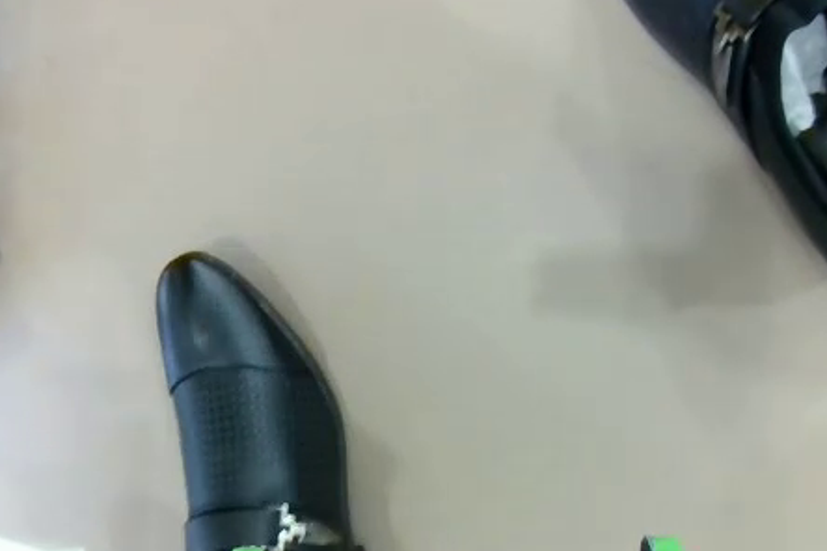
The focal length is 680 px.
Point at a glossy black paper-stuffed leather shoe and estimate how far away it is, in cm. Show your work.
Location: (254, 403)
Endpoints: (188, 495), (345, 463)
Size in pixels = √((345 − 188)² + (495 − 463)²) = 160 px
Actual size ≈ 9.1 cm
Depth = focal length × actual size ÷ size in pixels = 680 × 9.1 ÷ 160 = 38.7 cm
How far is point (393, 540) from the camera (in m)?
0.414
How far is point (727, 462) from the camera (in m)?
0.340
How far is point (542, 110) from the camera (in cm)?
31.4
